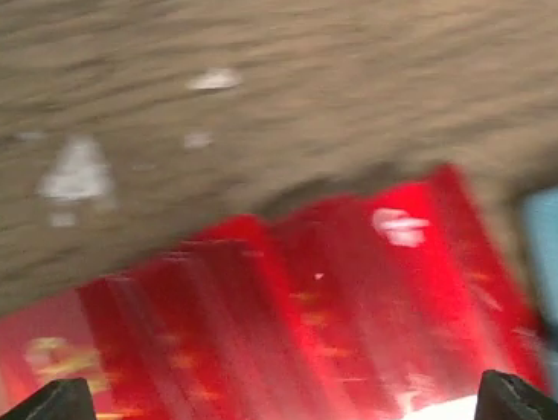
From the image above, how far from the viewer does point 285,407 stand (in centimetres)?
14.9

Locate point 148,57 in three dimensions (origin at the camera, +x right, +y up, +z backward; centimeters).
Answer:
(-3.3, 3.9, -15.1)

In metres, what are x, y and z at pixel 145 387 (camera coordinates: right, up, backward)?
(-0.032, -0.042, -0.144)

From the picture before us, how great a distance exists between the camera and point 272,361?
14.8 centimetres

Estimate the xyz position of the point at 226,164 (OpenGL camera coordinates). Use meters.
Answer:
(-0.014, 0.012, -0.155)

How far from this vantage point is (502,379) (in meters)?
0.09

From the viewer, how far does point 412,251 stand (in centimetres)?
15.4

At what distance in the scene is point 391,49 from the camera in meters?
0.16

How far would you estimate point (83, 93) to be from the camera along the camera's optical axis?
0.487 ft

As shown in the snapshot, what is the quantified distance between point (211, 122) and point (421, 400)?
0.295 ft

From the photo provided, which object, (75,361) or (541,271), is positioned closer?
(75,361)

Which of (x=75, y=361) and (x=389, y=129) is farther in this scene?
(x=389, y=129)

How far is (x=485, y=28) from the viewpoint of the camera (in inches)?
6.67

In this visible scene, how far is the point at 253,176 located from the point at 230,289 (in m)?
0.03

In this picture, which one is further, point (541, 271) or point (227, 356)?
point (541, 271)

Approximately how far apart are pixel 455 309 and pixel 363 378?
30mm

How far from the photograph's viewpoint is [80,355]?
0.14 meters

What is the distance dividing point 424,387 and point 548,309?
4.5 cm

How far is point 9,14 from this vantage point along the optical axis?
0.14 metres

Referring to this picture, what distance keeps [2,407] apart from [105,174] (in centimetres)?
6.2

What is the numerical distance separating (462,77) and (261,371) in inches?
3.85
